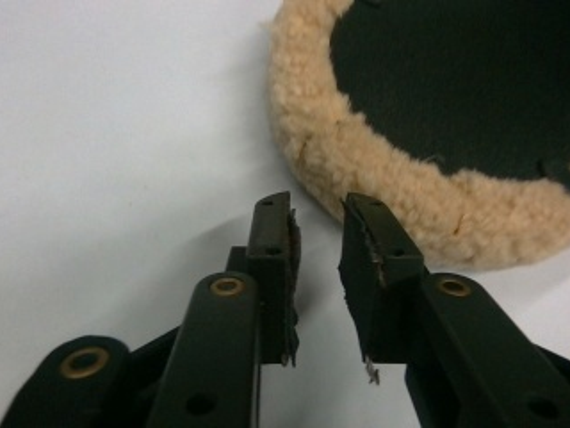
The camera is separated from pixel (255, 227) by 3 inches.
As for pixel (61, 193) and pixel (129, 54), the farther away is pixel (129, 54).
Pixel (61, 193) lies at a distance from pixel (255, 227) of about 3 inches.
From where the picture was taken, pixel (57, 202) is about 5 inches away.
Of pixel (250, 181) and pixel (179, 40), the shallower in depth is pixel (250, 181).
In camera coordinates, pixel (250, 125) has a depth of 6 inches.
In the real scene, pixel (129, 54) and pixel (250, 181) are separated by 3 inches, point to point.
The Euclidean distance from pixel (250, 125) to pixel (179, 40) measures 2 inches.
